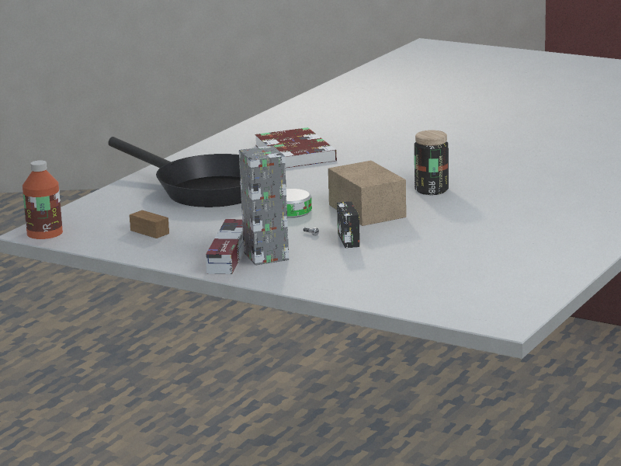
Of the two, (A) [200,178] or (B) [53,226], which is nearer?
(B) [53,226]

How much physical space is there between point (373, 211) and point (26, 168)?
337.5 centimetres

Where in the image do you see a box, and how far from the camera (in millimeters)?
(226,248), 3088 millimeters

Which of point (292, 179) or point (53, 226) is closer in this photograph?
point (53, 226)

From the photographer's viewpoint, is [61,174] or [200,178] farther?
[61,174]

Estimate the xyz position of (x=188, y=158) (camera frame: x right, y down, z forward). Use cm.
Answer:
(-25.9, -15.7, 359.4)

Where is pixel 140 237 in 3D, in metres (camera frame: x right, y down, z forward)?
(-0.327, 0.008, 3.274)

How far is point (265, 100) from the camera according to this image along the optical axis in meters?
6.381

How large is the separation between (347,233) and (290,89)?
324.7 cm

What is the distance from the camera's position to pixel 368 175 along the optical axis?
131.15 inches

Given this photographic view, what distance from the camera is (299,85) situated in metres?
6.366

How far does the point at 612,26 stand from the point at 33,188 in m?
2.136

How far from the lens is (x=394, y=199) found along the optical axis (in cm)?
330.6

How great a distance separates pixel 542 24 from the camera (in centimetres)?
631.8

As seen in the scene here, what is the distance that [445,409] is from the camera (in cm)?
459.8

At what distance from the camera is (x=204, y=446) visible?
14.573 ft

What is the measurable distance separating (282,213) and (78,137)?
3424mm

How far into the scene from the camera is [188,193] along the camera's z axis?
3.407m
